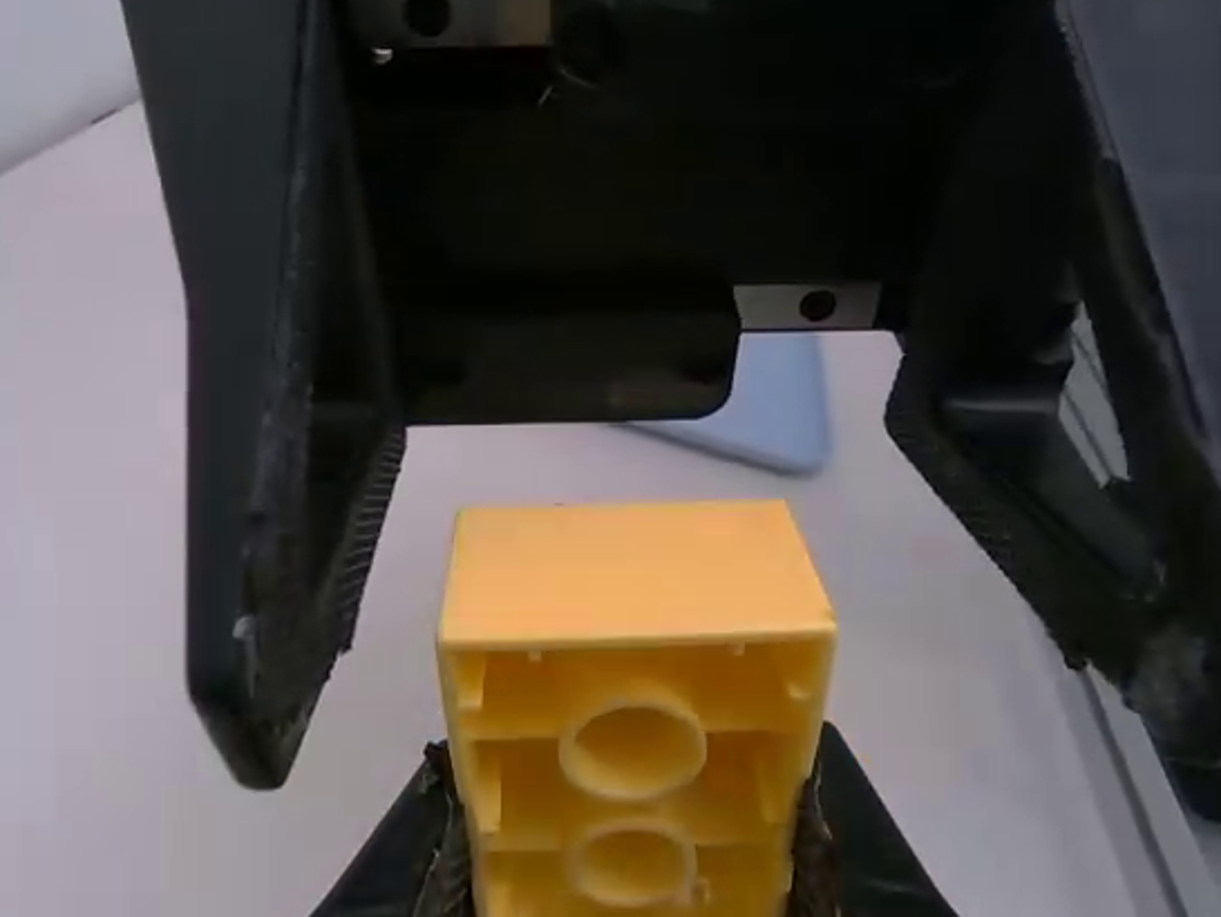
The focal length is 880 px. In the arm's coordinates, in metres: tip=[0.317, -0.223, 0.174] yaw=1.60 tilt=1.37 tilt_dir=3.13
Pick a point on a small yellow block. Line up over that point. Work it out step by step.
Small yellow block: at (636, 651)
Where the gripper would land: (578, 788)
Gap right in the picture ≈ -0.001 m
Gap up in the picture ≈ -0.007 m (measured in the arm's xy plane; from this camera angle, the point appears above the landing spot)
Picture right, in the arm's axes = (cos(yaw), sin(yaw)) = (cos(1.60), sin(1.60)) = (-0.029, 1.000)
Picture up, in the arm's axes = (-sin(yaw), cos(yaw)) = (-1.000, -0.029)
Move = gap right · picture right + gap up · picture up = -0.001 · (-0.029, 1.000) + (-0.007) · (-1.000, -0.029) = (0.007, -0.001) m
New position = tip + move = (0.317, -0.223) + (0.007, -0.001) = (0.324, -0.224) m
Distance to move = √(0.007² + (-0.001)²) = 0.007 m
Lined up already (within 0.02 m)? 0.007 < 0.02, so yes
